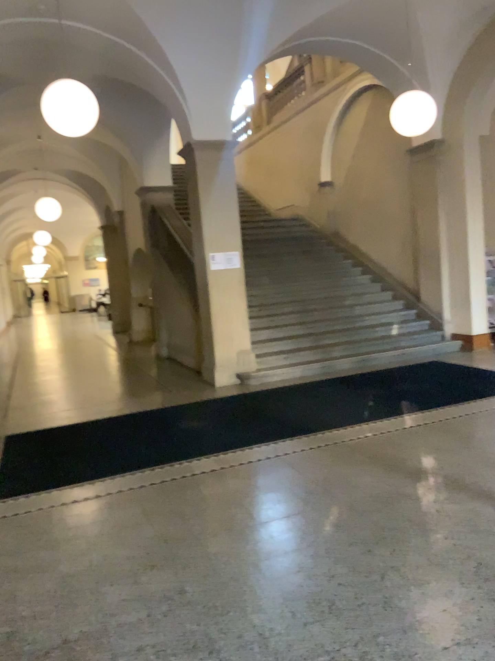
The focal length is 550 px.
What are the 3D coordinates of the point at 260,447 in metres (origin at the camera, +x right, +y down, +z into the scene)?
(0.12, 1.08, 4.84)

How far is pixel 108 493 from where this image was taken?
4.06 m

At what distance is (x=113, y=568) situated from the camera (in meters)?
3.00

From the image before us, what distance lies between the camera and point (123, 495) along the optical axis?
3.99m

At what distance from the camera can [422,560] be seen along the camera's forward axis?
9.25ft

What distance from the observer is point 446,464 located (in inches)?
159

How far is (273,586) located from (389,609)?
1.86 ft

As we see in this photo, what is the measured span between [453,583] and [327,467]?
166 cm

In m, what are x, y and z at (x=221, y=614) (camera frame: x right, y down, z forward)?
(-0.11, 1.34, 2.54)

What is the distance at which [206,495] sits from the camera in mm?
3873

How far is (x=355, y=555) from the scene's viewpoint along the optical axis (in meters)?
2.92

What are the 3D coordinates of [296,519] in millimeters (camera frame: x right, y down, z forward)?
(309, 1206, 3398)

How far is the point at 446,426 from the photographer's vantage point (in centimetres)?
488

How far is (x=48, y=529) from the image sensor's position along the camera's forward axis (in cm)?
355
